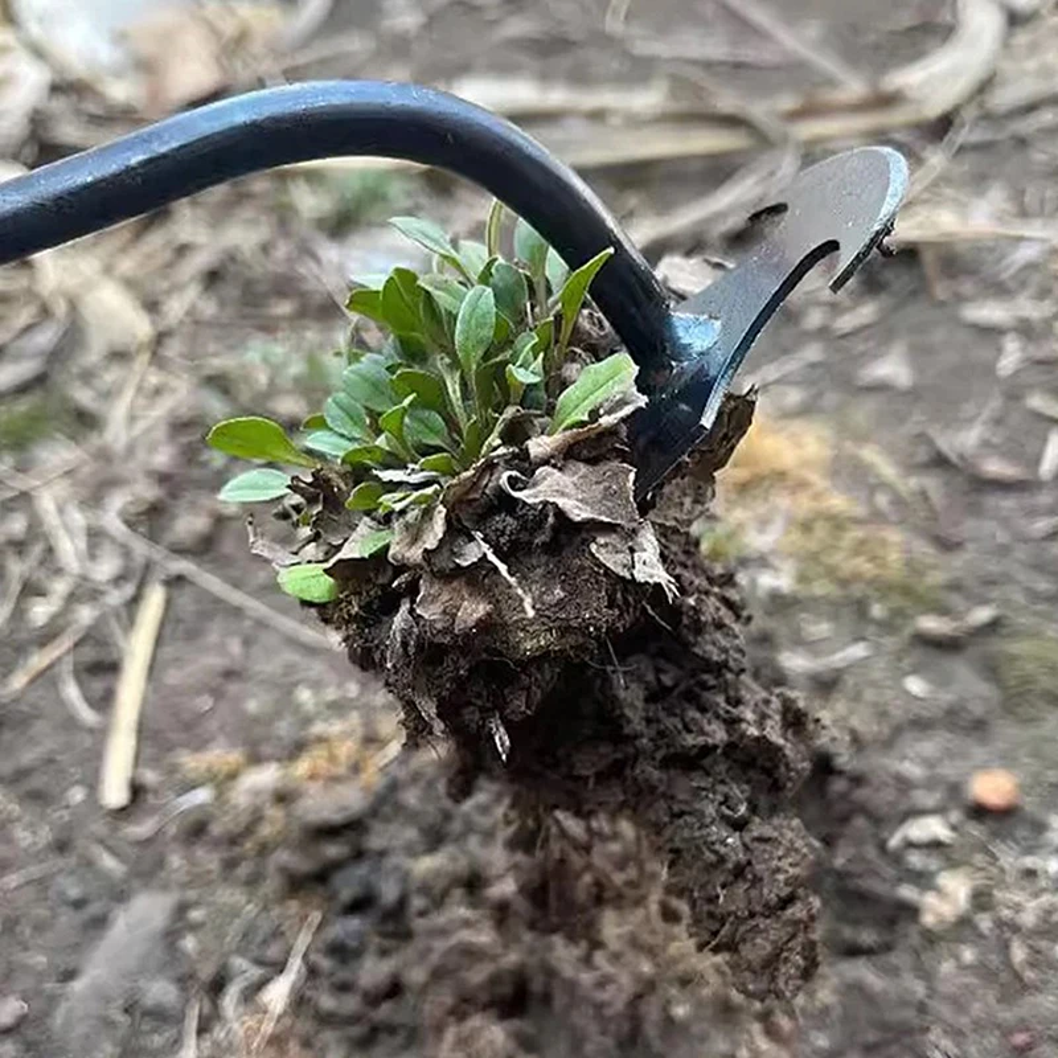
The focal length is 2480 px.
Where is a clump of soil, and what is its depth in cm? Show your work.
Pixel: (605, 688)
Edges: (324, 503), (811, 968)
Apparent size = √((811 - 324)² + (968 - 503)²) = 673 px
Physical size ≈ 13.1 cm
Distance from the camera = focal length · physical size / apparent size = 2480 · 13.1 / 673 = 48.3 cm
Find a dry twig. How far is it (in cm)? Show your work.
Pixel: (214, 586)
Edges: (101, 520), (328, 650)
Apparent size = √((328 - 101)² + (650 - 520)²) = 262 px
Physical size ≈ 6.8 cm
Distance from the camera = focal length · physical size / apparent size = 2480 · 6.8 / 262 = 64.4 cm
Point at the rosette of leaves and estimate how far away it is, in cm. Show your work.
Pixel: (438, 390)
Edges: (232, 501), (609, 255)
Apparent size = √((609 - 232)² + (501 - 255)²) = 450 px
Physical size ≈ 8.3 cm
Distance from the camera = focal length · physical size / apparent size = 2480 · 8.3 / 450 = 45.7 cm
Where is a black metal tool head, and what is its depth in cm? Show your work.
Pixel: (759, 290)
Edges: (638, 491), (884, 147)
Apparent size = √((884 - 638)² + (491 - 147)²) = 423 px
Physical size ≈ 7.9 cm
Distance from the camera = focal length · physical size / apparent size = 2480 · 7.9 / 423 = 46.3 cm
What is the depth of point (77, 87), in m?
0.809
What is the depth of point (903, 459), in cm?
63.8
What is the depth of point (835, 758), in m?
0.551
